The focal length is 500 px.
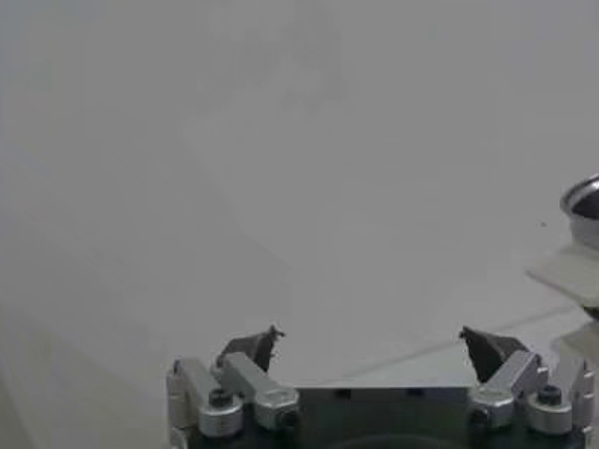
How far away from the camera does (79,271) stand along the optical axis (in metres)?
0.656

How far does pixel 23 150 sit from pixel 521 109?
61.9cm

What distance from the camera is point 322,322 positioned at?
670 mm

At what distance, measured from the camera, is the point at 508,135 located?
2.044 feet

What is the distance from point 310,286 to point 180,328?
7.09 inches

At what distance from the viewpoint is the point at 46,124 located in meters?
0.620

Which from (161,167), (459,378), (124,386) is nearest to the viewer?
(459,378)

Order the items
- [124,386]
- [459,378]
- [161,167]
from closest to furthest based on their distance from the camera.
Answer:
[459,378] → [161,167] → [124,386]

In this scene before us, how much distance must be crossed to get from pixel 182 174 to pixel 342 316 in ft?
0.910

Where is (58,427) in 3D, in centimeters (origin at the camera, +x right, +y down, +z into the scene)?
(-32.4, 27.4, 70.0)

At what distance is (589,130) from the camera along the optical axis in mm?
623

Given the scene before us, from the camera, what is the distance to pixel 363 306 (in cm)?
66.6

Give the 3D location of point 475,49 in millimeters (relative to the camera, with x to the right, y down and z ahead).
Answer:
(220, -218, 601)

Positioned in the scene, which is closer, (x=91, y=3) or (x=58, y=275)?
(x=91, y=3)

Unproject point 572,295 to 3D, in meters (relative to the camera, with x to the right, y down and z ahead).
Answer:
(0.168, 0.044, 0.291)

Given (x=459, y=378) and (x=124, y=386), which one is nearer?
(x=459, y=378)

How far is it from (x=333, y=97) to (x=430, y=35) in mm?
141

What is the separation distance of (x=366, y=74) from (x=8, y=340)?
22.51 inches

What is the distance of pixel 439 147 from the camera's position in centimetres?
62.5

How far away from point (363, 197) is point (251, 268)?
6.76 inches

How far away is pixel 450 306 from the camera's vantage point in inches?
26.27

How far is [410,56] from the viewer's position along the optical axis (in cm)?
60.3
